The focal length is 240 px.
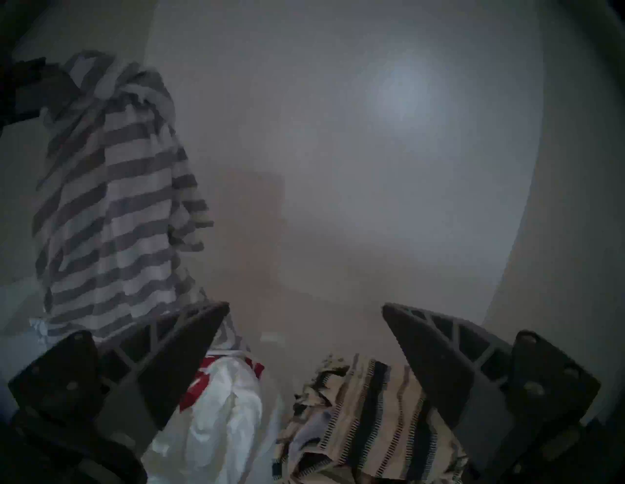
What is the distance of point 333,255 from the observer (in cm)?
52.3

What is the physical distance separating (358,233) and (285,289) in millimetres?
226

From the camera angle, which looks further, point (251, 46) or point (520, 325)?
point (251, 46)

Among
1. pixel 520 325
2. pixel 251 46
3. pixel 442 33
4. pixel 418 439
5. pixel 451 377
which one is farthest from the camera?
pixel 251 46

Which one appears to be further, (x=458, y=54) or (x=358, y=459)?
(x=458, y=54)

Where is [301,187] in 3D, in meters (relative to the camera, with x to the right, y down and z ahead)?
(-0.016, -0.110, 0.508)

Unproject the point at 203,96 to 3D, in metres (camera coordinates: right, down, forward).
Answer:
(-0.254, -0.340, 0.528)

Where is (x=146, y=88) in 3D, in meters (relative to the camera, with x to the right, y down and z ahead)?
(-0.129, -0.119, 0.162)

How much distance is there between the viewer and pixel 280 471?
0.194 m

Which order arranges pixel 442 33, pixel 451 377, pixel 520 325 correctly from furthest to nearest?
pixel 442 33
pixel 520 325
pixel 451 377

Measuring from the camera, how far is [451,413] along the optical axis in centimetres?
6.3

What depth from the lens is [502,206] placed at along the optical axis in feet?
1.297

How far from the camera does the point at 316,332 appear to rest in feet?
1.442

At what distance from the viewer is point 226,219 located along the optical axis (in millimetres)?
587

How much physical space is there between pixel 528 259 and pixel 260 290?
0.535 metres

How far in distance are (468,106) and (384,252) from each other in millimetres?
316

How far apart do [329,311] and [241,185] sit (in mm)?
352

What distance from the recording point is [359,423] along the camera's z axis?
17.0 cm

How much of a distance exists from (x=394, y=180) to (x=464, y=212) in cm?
14.5

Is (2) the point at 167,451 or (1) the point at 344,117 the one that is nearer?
(2) the point at 167,451

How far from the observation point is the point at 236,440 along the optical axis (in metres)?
0.194

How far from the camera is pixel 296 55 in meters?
0.444

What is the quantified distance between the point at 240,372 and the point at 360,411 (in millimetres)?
133
